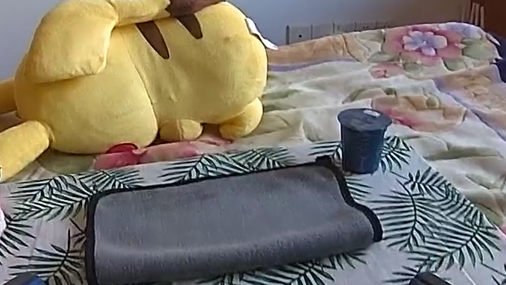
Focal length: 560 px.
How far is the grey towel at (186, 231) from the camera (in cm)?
59.8
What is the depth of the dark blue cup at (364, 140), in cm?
70.4
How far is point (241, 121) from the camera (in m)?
0.86
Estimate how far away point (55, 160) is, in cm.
76.7
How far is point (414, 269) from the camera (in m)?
0.52
